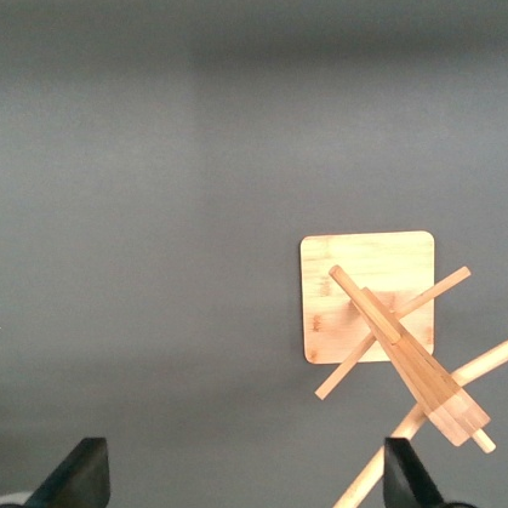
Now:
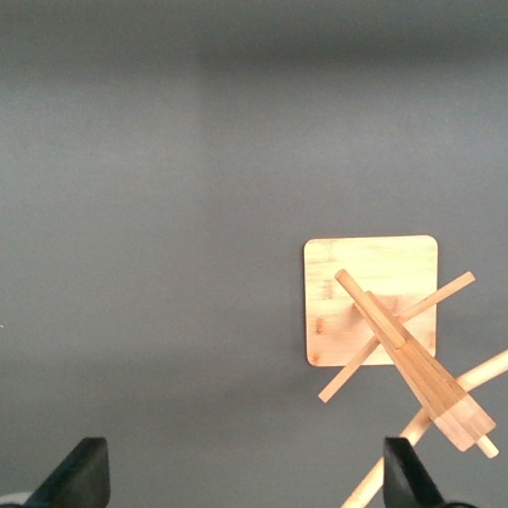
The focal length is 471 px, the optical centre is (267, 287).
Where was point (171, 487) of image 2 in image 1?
[171, 486]
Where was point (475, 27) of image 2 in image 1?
[470, 21]
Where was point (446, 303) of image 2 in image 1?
[443, 299]
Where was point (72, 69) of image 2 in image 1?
[65, 69]
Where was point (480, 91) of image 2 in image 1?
[475, 86]
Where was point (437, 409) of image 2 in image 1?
[431, 404]
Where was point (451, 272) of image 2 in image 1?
[448, 267]
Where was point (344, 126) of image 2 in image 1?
[339, 122]
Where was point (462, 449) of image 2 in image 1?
[457, 444]
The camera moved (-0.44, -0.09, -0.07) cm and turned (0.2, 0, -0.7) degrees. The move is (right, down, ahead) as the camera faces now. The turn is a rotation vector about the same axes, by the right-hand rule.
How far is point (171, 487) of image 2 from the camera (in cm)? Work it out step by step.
Match in image 1: (171, 486)
Lens distortion: small
Corrected for the turn = (171, 486) rotated by (-0.2, 0, 0.7) degrees = (168, 487)
Disparity in x = 168 − 171 = -3 px, too small to triangulate
Depth by eye ≈ 64.3 cm
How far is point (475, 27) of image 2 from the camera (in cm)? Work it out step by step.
Match in image 1: (470, 21)
Lens distortion: small
Corrected for the turn = (470, 21) rotated by (-0.2, 0, 0.7) degrees = (473, 26)
Disparity in x = 473 − 475 = -2 px, too small to triangulate
Depth by eye ≈ 53.7 cm
